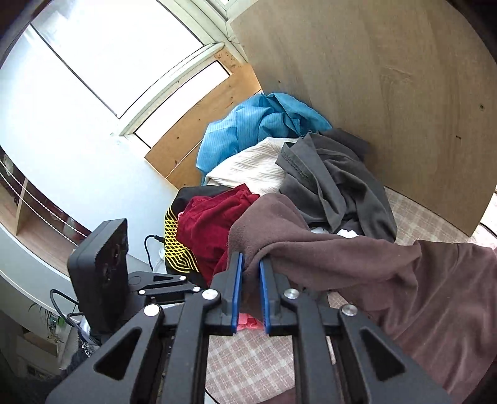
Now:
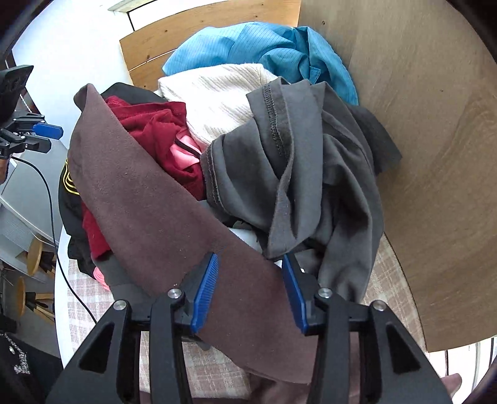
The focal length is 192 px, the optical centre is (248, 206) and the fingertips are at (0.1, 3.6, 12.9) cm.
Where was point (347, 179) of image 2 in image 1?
[346, 176]
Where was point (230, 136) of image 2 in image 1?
[283, 187]
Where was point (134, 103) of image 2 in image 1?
[212, 195]
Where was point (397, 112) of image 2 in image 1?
[352, 118]
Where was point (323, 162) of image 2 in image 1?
[331, 175]
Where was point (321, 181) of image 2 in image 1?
[335, 184]
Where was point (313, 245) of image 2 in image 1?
[350, 217]
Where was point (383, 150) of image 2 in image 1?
[358, 146]
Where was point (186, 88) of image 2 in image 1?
[233, 173]
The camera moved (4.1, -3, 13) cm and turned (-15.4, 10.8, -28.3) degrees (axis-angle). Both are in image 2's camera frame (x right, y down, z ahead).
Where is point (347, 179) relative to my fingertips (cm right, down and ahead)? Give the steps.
Same point in image 1: (346, 176)
Lens distortion: too large to triangulate
Estimated depth ≈ 12.7 cm
Right of the camera ≈ 7.2 cm
Down from the camera ≈ -2.0 cm
Offset = (right, down, depth) − fingertips = (7.2, -2.0, 12.7) − (0.1, 3.6, 12.9) = (7.1, -5.6, -0.2) cm
Between the fingers? no
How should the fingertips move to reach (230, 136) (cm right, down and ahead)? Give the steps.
Same point in image 1: (283, 187)
Lens distortion: too large to triangulate
Estimated depth ≈ 14.8 cm
Right of the camera ≈ -1.5 cm
Down from the camera ≈ -5.7 cm
Offset = (right, down, depth) − fingertips = (-1.5, -5.7, 14.8) − (0.1, 3.6, 12.9) = (-1.6, -9.3, 1.9) cm
Between the fingers? no
